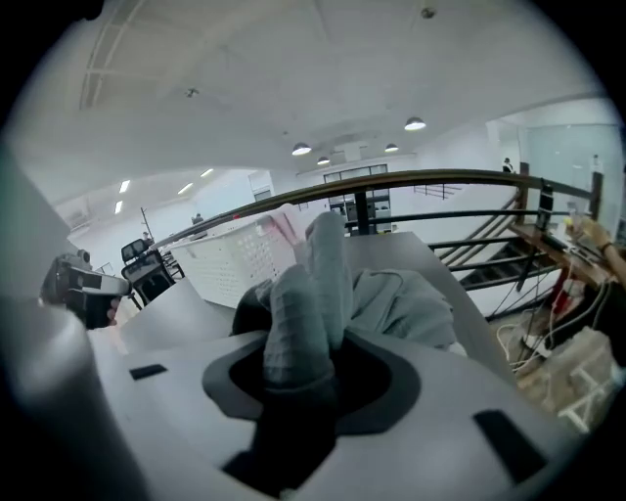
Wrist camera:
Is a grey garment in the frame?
Yep
